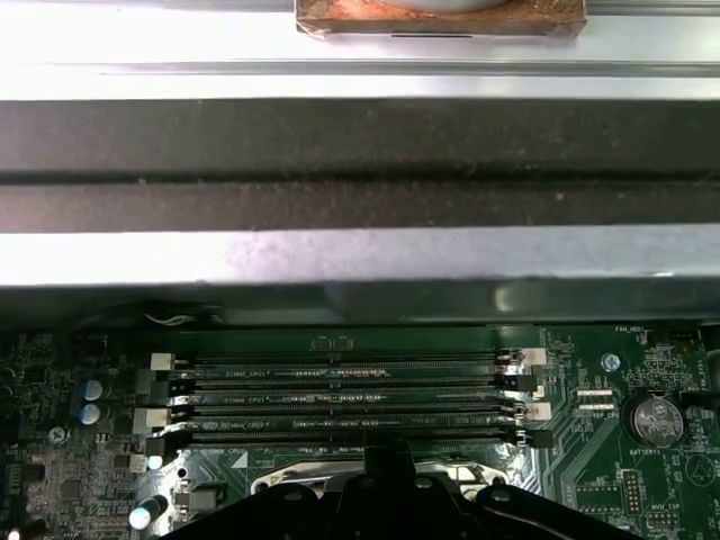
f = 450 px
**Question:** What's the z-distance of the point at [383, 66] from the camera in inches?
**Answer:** Around 9.4 in

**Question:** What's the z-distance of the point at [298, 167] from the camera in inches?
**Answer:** Around 1.7 in

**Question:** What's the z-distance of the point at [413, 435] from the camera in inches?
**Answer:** Around 7.1 in

